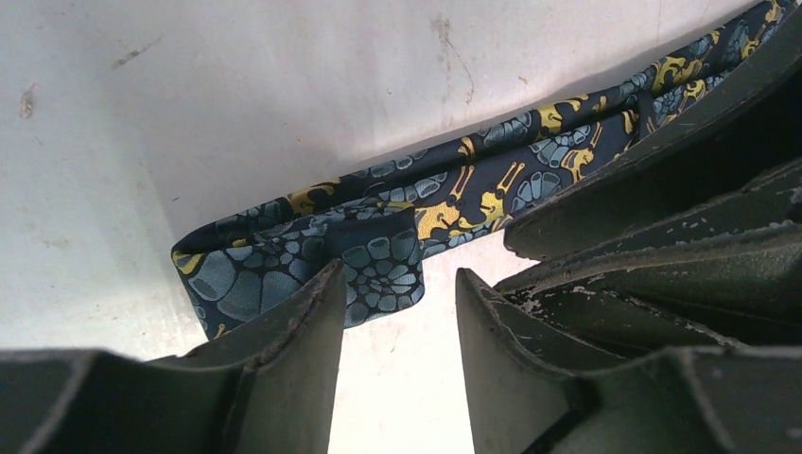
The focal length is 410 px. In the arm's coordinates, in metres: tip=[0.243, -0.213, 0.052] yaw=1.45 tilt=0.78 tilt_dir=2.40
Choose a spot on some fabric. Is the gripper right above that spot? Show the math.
Fabric: pixel (379, 218)
Going straight down, the gripper lands at: (390, 271)
Gap right in the image ≈ -0.002 m
Gap up in the image ≈ 0.020 m
Image right, in the arm's axes = (cos(yaw), sin(yaw)) = (cos(1.45), sin(1.45)) = (0.121, 0.993)
Image up, in the arm's axes = (-sin(yaw), cos(yaw)) = (-0.993, 0.121)
Move = gap right × image right + gap up × image up = -0.002 × (0.121, 0.993) + 0.020 × (-0.993, 0.121) = (-0.020, 0.000) m
Target = tip + move = (0.243, -0.213) + (-0.020, 0.000) = (0.223, -0.213) m
Length of the move = √((-0.020)² + 0.000²) = 0.02000 m
Lined up (within 0.02 m)? 0.02000 ≥ 0.02, so no
